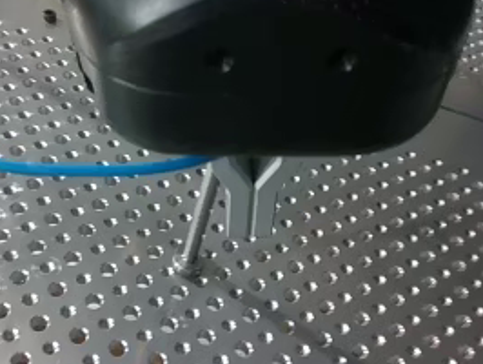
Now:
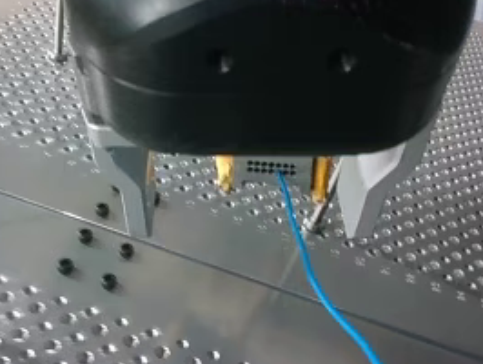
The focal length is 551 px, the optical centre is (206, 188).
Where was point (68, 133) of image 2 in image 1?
out of view
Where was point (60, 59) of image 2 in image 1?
out of view
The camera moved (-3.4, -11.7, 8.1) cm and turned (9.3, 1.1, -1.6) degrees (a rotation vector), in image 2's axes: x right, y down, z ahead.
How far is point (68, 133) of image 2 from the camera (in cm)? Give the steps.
In image 1: out of view, so can't triangulate
Estimated depth ≈ 46.8 cm
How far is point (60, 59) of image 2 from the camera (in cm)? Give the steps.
In image 1: out of view, so can't triangulate
Estimated depth ≈ 55.2 cm
